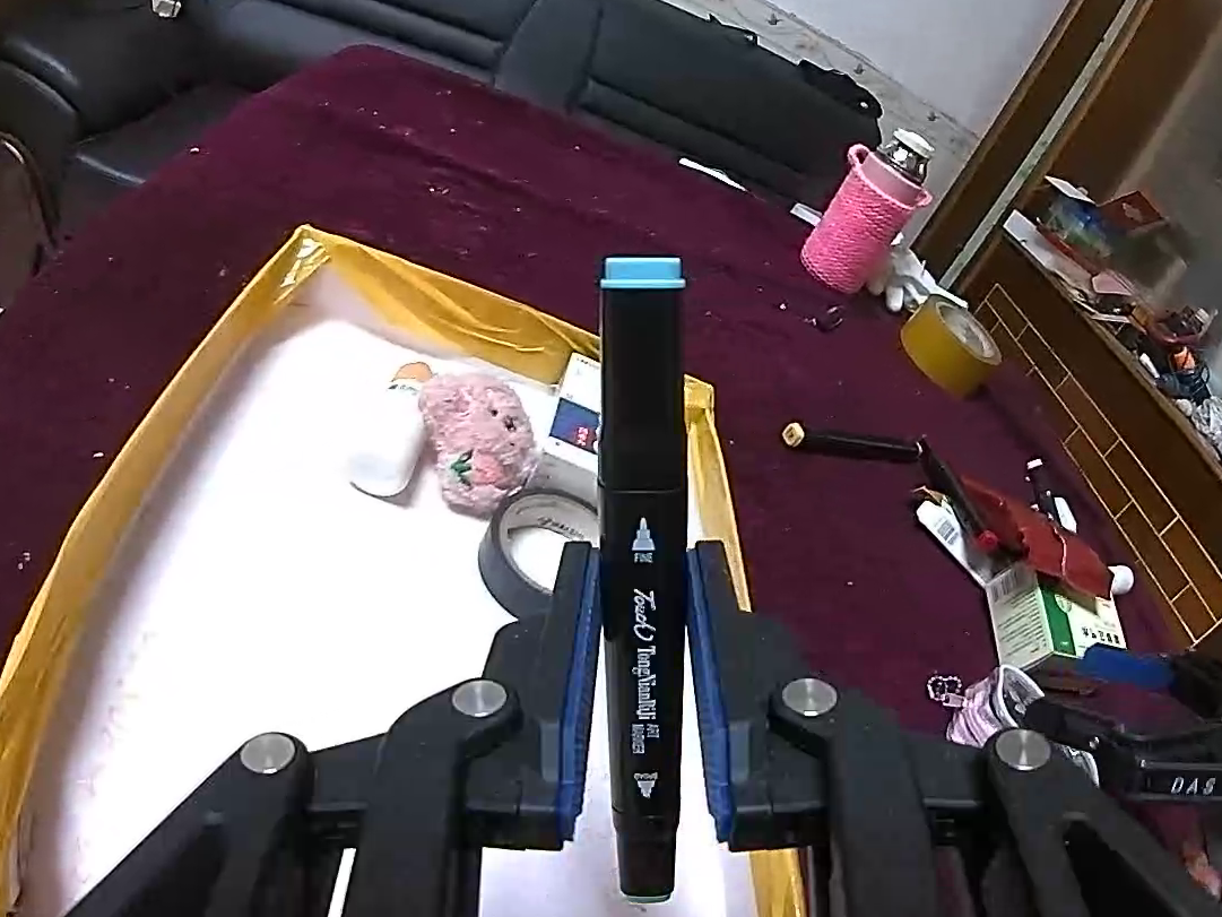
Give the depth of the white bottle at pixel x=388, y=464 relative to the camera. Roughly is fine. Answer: 25 cm
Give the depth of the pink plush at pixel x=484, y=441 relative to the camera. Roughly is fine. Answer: 27 cm
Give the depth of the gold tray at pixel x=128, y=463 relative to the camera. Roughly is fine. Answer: 17 cm
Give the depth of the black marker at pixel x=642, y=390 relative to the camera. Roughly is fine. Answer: 11 cm
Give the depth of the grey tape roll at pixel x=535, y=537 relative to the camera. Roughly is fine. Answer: 28 cm
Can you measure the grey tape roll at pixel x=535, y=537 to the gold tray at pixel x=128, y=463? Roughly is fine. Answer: 17 cm
